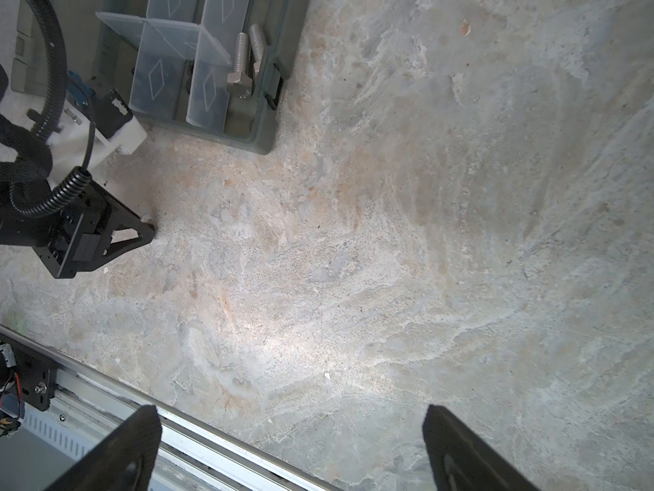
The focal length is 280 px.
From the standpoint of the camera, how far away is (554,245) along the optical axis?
238mm

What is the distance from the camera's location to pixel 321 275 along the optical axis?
0.27 m

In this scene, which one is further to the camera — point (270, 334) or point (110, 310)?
point (110, 310)

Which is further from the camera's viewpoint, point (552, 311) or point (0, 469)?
point (0, 469)

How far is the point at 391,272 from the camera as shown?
0.26 meters

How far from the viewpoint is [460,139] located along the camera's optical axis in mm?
250

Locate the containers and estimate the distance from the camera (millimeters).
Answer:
(183, 64), 296 millimeters

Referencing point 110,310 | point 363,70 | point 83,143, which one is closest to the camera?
point 83,143

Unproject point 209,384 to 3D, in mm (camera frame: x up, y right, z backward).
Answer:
(-151, -135, -293)

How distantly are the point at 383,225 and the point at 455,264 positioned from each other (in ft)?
0.22

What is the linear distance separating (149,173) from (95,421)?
0.32 metres

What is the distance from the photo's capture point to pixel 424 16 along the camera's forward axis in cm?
25.5

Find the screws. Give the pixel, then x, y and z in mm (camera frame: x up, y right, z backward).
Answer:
[245,55], at (170, -81, -268)

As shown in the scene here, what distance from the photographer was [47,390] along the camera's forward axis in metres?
0.33

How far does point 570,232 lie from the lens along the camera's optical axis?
0.776ft

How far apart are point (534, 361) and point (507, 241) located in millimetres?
92

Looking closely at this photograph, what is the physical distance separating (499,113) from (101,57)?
0.39 meters

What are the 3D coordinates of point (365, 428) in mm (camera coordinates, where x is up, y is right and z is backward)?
(-165, 36, -262)

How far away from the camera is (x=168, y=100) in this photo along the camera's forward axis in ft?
0.94
